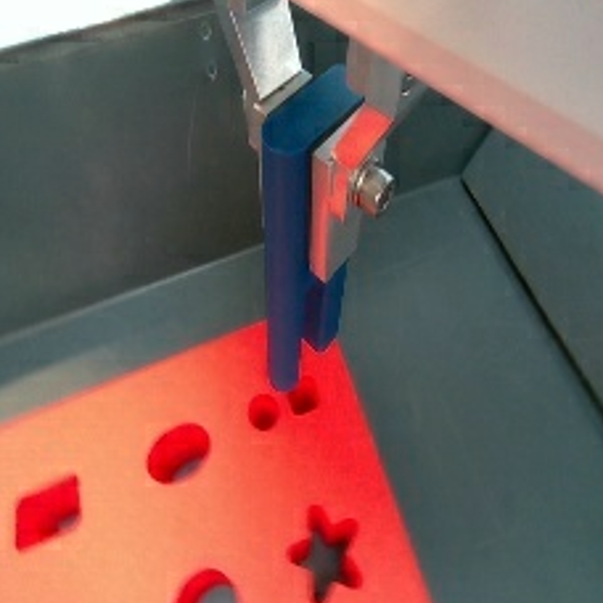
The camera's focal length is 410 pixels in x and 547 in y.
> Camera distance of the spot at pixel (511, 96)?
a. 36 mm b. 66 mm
b
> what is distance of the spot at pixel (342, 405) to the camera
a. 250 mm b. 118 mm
a
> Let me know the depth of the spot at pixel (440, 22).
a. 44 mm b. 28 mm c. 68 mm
c
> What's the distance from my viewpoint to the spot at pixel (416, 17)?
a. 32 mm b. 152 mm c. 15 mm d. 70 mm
d
